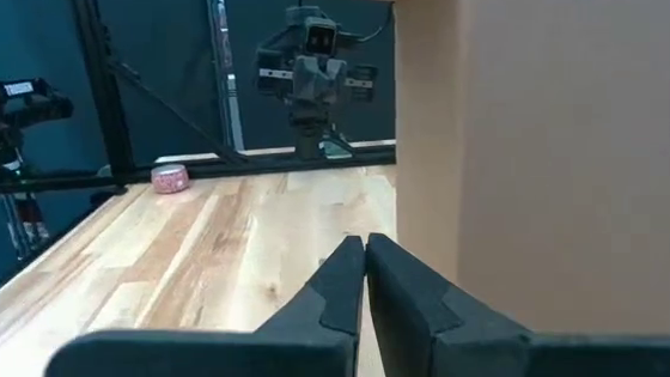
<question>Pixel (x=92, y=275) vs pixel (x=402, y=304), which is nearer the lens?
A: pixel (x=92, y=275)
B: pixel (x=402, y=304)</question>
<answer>B</answer>
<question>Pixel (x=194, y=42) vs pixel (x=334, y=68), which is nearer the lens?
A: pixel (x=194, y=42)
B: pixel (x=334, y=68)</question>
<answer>B</answer>
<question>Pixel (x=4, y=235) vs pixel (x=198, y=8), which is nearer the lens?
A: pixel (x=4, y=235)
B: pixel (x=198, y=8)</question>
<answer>B</answer>
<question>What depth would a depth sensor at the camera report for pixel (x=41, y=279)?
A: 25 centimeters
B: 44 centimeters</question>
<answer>B</answer>
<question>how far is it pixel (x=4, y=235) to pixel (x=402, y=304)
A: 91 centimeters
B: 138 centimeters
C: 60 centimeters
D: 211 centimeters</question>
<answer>D</answer>
